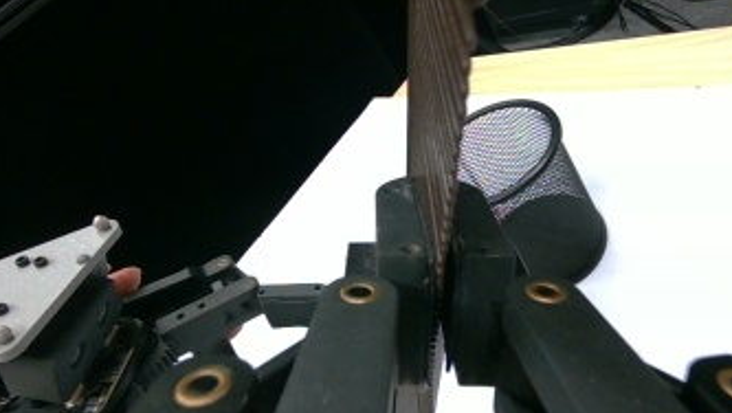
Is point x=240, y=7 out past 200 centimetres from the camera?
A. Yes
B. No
B.
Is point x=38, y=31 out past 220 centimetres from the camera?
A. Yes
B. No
B.
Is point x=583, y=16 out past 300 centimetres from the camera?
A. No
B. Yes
A.
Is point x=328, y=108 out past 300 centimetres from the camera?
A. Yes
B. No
B.
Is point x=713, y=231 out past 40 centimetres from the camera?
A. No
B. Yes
A.
